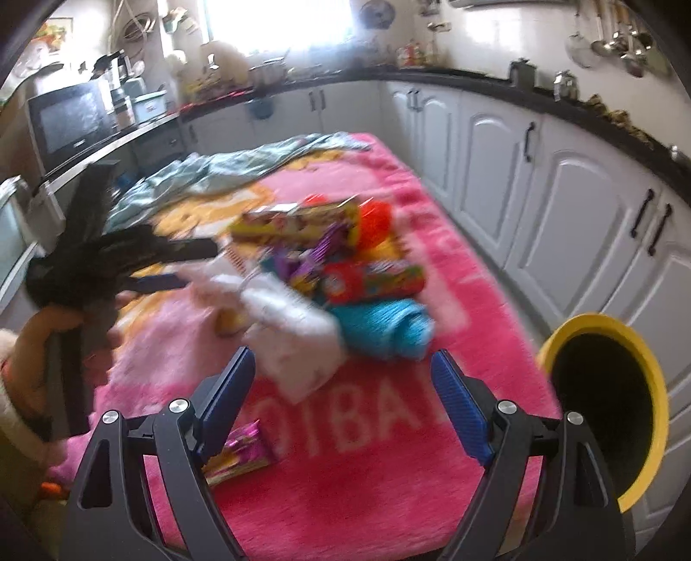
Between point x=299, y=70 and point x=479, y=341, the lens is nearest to point x=479, y=341.
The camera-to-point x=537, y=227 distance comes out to 25.0 inches.
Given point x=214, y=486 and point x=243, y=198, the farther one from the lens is point x=243, y=198.
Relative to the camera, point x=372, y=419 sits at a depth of 6.4 inches.
